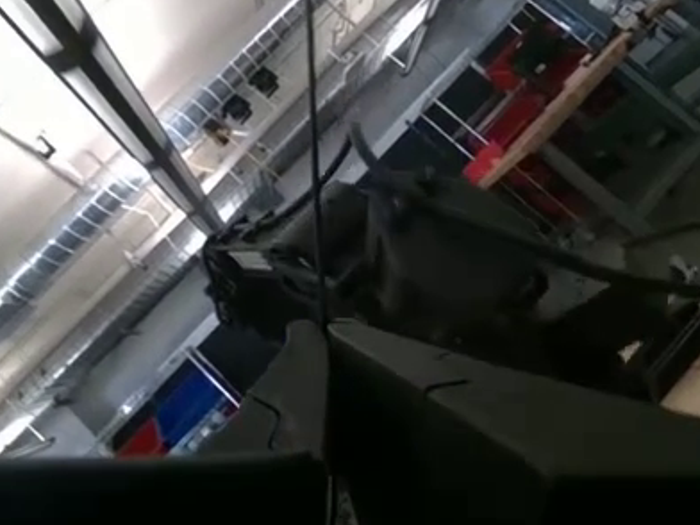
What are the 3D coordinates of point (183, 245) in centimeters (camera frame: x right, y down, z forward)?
(-146.3, -14.9, 489.6)

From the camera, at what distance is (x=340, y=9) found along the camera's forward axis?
15.395ft

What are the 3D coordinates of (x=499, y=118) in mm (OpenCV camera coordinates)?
(1095, -1082, 4475)

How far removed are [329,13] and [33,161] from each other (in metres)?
2.604

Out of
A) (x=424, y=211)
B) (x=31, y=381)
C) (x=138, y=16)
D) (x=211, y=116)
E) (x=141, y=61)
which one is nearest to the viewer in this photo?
(x=424, y=211)

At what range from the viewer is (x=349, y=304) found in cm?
31.5

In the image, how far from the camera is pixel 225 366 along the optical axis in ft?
14.633

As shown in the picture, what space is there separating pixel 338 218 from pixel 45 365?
5.083 metres

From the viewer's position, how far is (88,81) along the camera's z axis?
199.7 centimetres

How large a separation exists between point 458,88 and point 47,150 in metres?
3.257

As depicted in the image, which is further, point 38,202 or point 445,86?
point 445,86

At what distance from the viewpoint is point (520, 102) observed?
4.445 metres

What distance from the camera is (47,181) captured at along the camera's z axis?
3584 mm

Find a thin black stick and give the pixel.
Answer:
[313,115]

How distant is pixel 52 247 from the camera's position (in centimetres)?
366.8

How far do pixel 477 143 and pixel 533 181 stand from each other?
2.431ft

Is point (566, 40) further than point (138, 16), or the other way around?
point (566, 40)

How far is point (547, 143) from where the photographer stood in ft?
10.064
